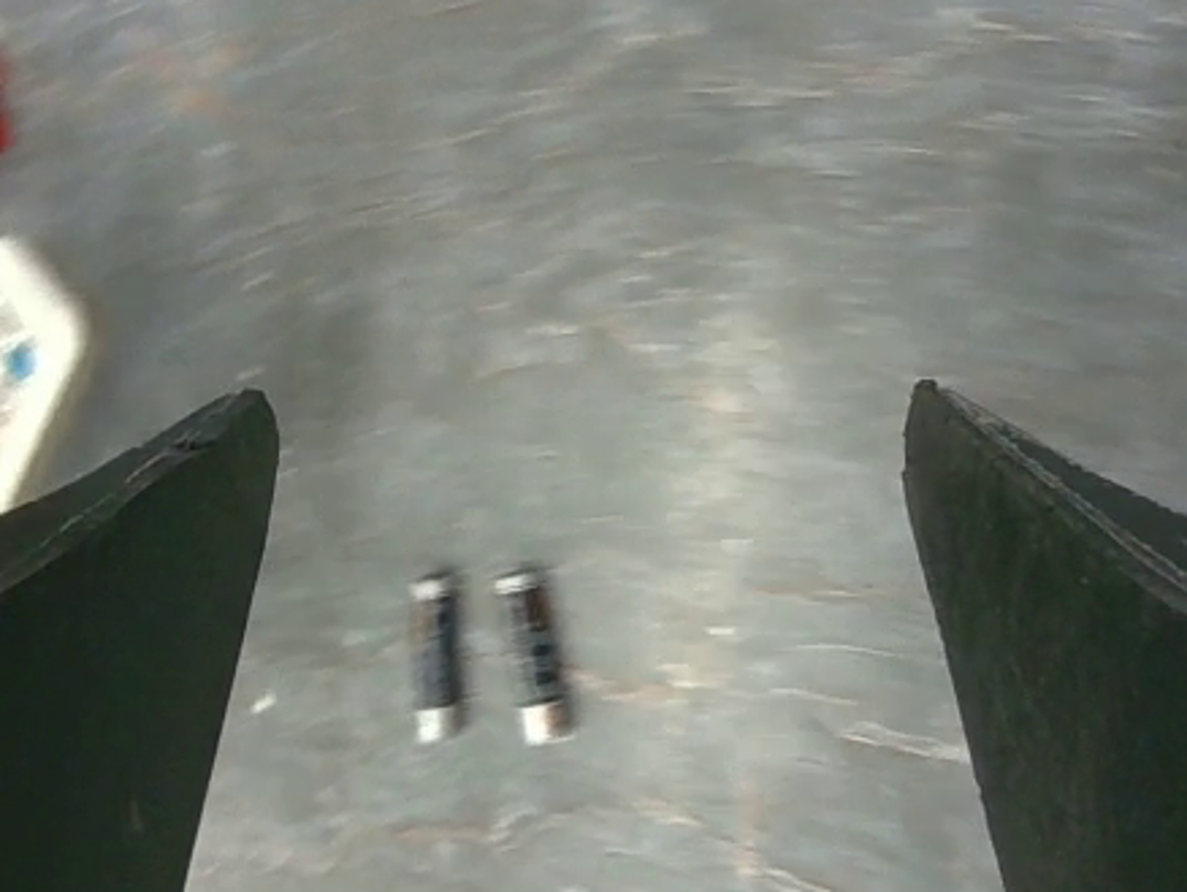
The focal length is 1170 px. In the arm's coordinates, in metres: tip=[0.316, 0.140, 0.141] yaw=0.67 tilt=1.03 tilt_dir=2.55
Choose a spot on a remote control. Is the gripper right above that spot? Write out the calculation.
Remote control: at (14, 342)
Going straight down, the gripper lands at: (855, 389)
Gap right in the image ≈ -0.204 m
Gap up in the image ≈ 0.013 m
Image right, in the arm's axes = (cos(yaw), sin(yaw)) = (cos(0.67), sin(0.67)) = (0.784, 0.621)
Image up, in the arm's axes = (-sin(yaw), cos(yaw)) = (-0.621, 0.784)
Move = gap right × image right + gap up × image up = -0.204 × (0.784, 0.621) + 0.013 × (-0.621, 0.784) = (-0.168, -0.116) m
New position = tip + move = (0.316, 0.140) + (-0.168, -0.116) = (0.148, 0.024) m
Distance to move = √((-0.168)² + (-0.116)²) = 0.204 m
Lined up (within 0.02 m)? 0.204 ≥ 0.02, so no
